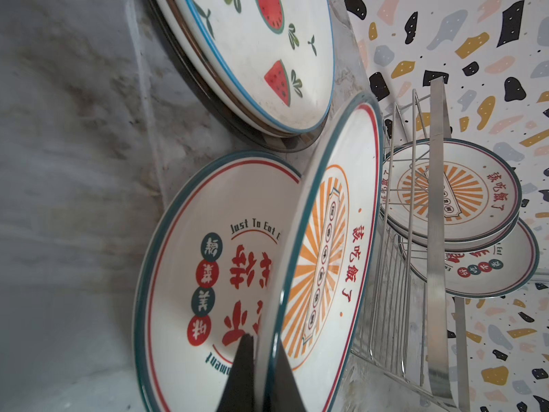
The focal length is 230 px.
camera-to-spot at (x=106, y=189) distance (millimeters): 109
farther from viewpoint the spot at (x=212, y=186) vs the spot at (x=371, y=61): spot at (x=371, y=61)
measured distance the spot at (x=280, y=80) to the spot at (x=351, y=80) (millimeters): 268
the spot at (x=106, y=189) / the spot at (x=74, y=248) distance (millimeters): 29
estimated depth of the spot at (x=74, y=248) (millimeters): 97
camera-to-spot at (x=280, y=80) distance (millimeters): 180
